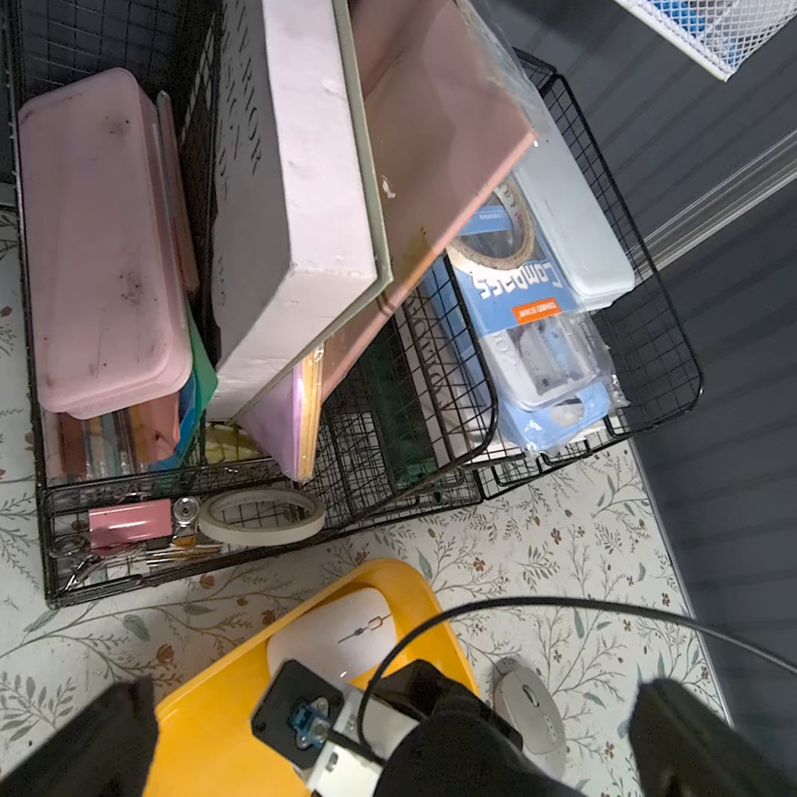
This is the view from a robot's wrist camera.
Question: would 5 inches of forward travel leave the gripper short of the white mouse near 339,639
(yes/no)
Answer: Yes.

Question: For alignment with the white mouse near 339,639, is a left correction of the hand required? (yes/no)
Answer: Yes.

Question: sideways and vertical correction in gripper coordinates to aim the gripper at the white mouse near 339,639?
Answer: 1.4 inches left; 9.0 inches down.

